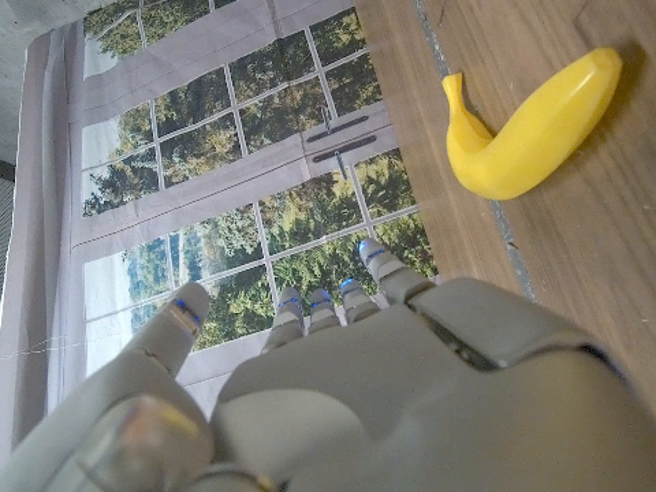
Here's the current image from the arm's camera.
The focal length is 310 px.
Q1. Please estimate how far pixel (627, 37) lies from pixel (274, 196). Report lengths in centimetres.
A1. 51.1

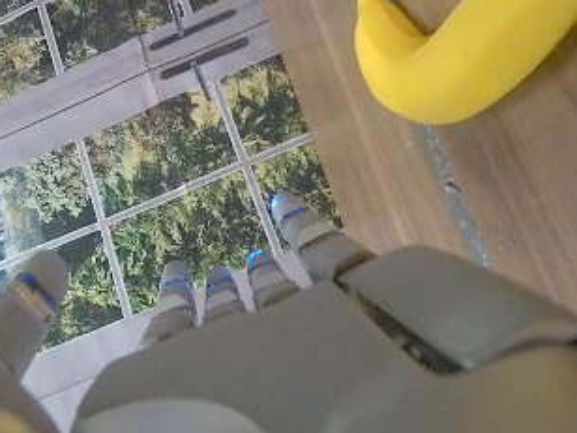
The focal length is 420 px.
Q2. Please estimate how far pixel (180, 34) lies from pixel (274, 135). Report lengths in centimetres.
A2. 18.5

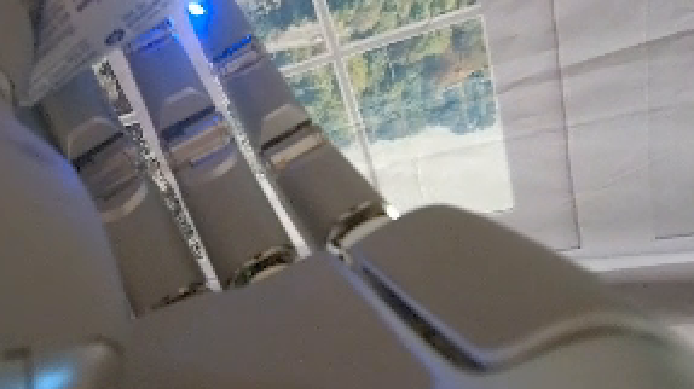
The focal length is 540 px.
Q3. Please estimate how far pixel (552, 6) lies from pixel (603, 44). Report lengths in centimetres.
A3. 5.1

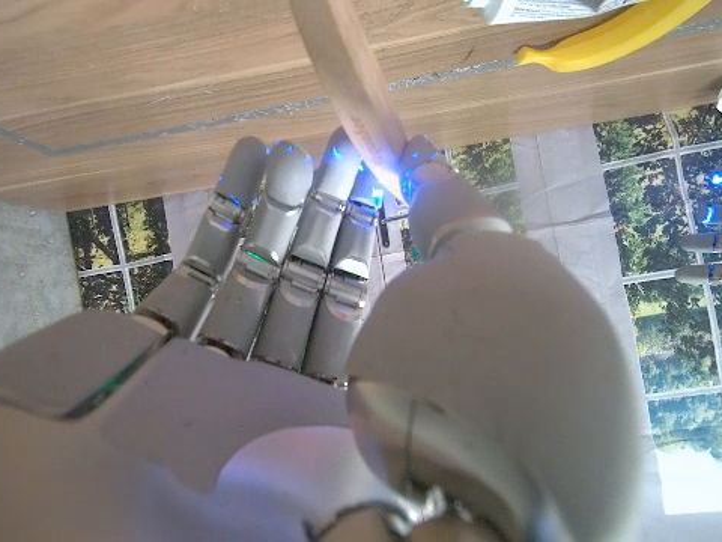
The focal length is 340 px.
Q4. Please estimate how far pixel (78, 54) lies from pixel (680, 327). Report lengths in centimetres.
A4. 93.0

